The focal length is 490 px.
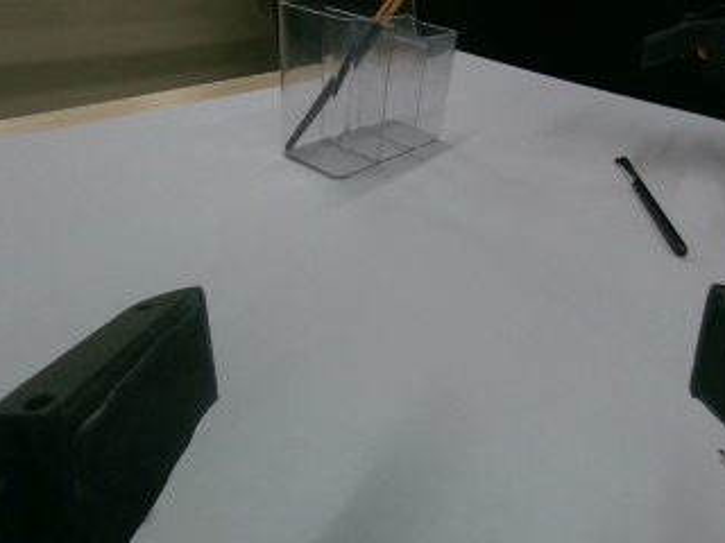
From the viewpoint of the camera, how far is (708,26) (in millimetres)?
370

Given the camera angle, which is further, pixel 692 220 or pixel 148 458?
pixel 692 220

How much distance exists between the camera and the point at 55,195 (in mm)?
290

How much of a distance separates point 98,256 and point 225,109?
22.2cm

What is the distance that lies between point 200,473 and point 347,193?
204mm

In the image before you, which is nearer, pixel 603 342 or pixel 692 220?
pixel 603 342

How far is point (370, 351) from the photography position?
0.680 feet

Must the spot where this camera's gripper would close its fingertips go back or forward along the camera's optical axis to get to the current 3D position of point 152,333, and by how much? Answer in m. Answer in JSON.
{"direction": "back", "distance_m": 0.035}

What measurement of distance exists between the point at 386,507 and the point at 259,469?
42mm

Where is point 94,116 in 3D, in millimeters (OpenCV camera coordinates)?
(-232, -135, 446)

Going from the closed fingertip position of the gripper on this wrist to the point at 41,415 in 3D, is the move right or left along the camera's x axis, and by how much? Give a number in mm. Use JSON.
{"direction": "left", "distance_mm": 55}

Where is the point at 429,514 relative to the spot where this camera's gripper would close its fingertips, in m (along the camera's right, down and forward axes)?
(0.002, 0.068, 0.039)

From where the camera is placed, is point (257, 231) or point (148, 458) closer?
point (148, 458)

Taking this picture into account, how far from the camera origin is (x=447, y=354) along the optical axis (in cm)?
20.9

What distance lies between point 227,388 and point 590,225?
0.819ft

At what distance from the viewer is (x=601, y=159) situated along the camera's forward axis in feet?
1.348

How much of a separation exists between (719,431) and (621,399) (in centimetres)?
3.8

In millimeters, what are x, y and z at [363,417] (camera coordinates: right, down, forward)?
(1, 53, 180)

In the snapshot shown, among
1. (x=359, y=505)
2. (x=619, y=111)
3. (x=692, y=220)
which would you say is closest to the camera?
(x=359, y=505)

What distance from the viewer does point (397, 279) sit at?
250mm

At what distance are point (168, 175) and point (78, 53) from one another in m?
1.343

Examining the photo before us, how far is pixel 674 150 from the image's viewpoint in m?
0.442

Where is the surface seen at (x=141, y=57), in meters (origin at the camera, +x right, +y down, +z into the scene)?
(-0.654, -0.639, 1.517)

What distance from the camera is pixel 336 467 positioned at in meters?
0.163

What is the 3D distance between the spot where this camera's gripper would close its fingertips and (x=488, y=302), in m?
0.135

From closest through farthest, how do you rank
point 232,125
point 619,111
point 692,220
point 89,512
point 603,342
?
point 89,512 → point 603,342 → point 692,220 → point 232,125 → point 619,111

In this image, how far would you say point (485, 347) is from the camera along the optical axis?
0.703 ft
